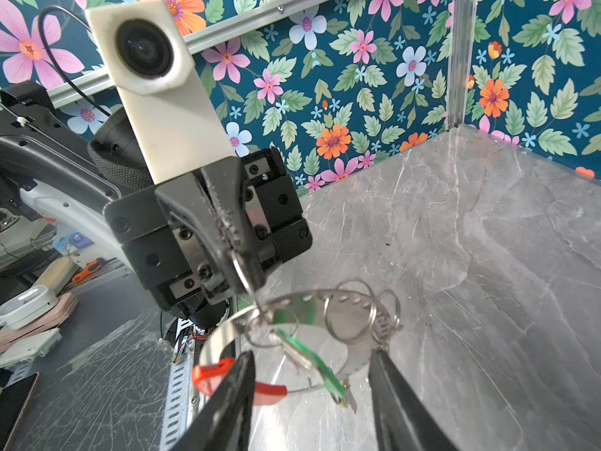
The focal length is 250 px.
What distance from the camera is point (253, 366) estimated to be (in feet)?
0.308

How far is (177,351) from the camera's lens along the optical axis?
0.469 metres

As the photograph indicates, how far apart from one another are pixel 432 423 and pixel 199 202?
101 mm

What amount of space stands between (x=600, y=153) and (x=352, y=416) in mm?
624

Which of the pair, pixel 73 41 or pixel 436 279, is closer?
pixel 436 279

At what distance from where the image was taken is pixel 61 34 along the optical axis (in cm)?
46.7

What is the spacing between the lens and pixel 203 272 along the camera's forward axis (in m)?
0.137

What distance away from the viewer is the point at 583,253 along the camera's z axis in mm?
370

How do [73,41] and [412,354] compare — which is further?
[73,41]

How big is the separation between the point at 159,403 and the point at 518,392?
506 mm

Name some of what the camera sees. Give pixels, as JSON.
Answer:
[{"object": "keyring", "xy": [214, 339]}, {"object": "green-headed key", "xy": [308, 355]}, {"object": "red sleeve", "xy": [206, 377]}]

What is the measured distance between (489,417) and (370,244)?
29.1 cm

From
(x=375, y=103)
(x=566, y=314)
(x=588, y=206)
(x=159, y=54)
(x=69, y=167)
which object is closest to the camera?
(x=159, y=54)

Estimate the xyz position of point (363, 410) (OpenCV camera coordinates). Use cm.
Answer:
(8.3, 22.4, 33.2)

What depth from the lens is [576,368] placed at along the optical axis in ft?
0.948

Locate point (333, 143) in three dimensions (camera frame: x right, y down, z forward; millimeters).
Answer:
(99, -224, 720)

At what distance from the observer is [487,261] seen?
1.349 feet

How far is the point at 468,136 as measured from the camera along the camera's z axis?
661mm
